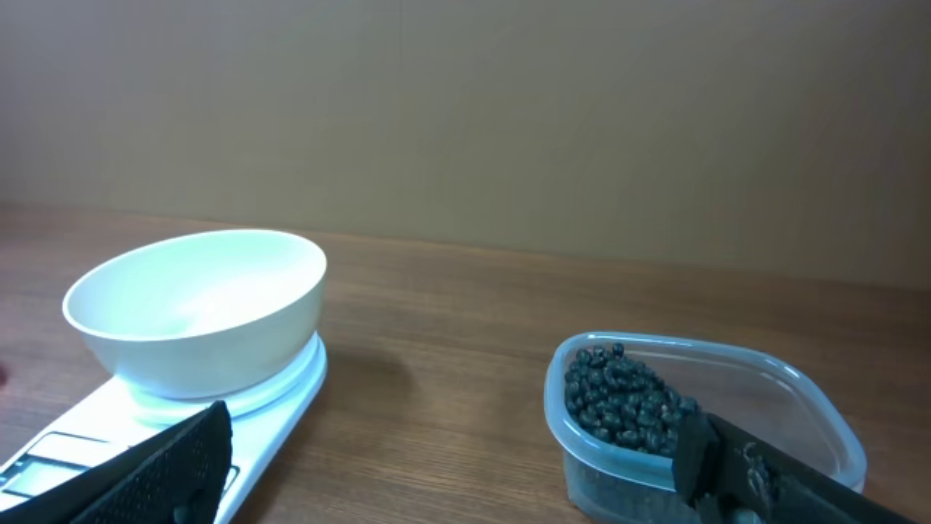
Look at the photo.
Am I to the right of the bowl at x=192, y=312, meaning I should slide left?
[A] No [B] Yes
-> [B]
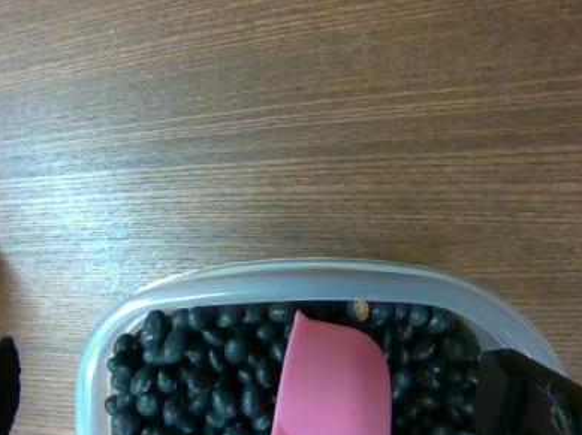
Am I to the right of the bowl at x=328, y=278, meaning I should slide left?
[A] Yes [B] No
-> [B]
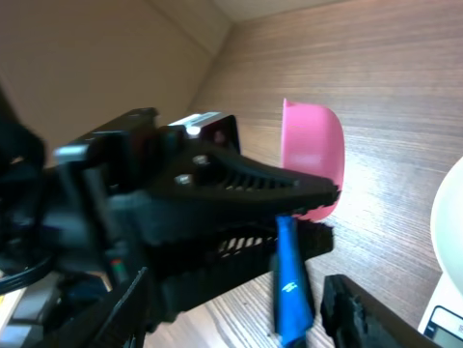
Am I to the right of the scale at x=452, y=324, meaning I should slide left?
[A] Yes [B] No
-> [B]
